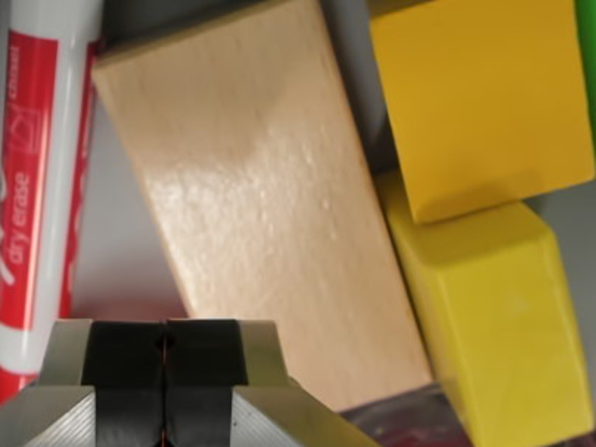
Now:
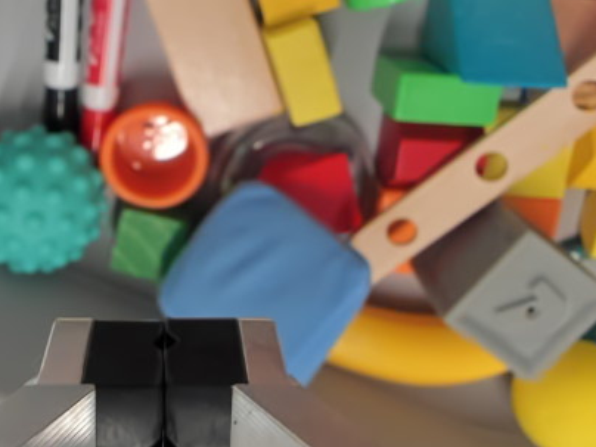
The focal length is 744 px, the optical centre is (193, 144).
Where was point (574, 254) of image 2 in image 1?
out of view
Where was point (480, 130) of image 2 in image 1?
out of view
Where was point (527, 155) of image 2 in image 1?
out of view
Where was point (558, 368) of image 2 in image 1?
out of view
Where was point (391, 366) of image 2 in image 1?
out of view
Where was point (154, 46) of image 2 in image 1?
[145, 230]
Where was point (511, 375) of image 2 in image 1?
out of view
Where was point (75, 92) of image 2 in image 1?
out of view
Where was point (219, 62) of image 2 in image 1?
[290, 287]
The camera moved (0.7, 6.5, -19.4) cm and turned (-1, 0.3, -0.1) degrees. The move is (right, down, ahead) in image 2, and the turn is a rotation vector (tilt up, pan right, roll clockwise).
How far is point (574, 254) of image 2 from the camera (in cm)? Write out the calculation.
Match in image 1: out of view, so can't triangulate
Depth ~ 39.4 cm
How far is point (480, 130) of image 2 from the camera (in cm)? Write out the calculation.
Match in image 1: out of view, so can't triangulate
Depth ~ 35.0 cm
